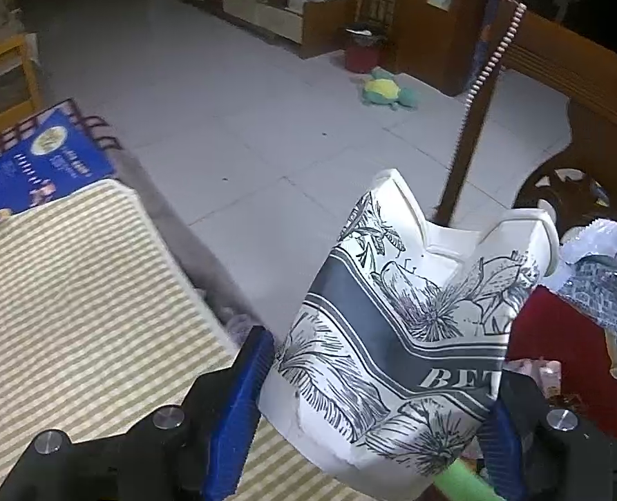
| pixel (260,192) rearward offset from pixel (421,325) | 1467 millimetres |
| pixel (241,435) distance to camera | 88 millimetres |
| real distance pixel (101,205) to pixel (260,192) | 1160 millimetres |
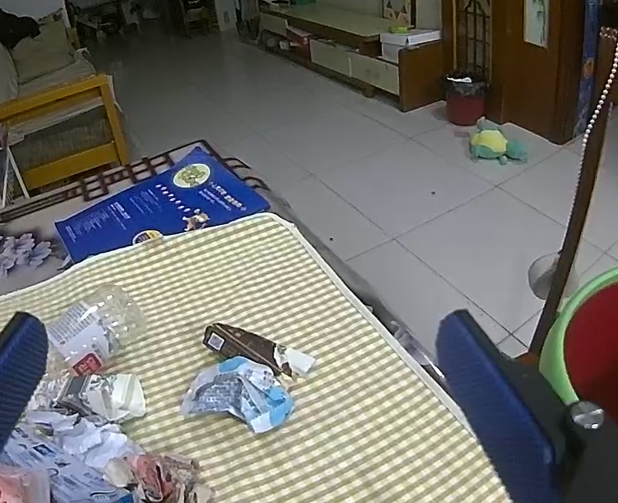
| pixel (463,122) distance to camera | 2382 millimetres |
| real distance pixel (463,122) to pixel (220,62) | 2200 millimetres |
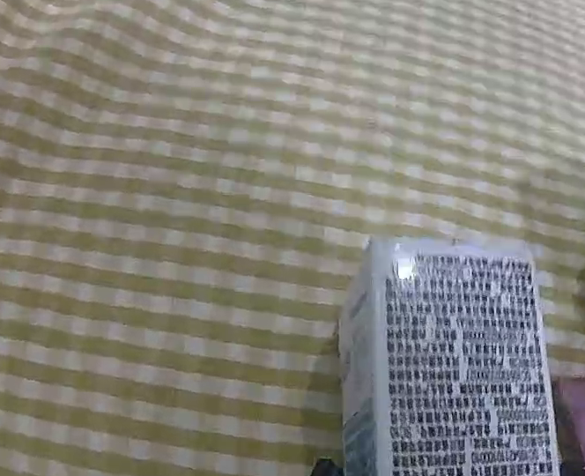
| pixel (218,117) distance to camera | 180 millimetres |
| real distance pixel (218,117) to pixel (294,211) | 44 millimetres |
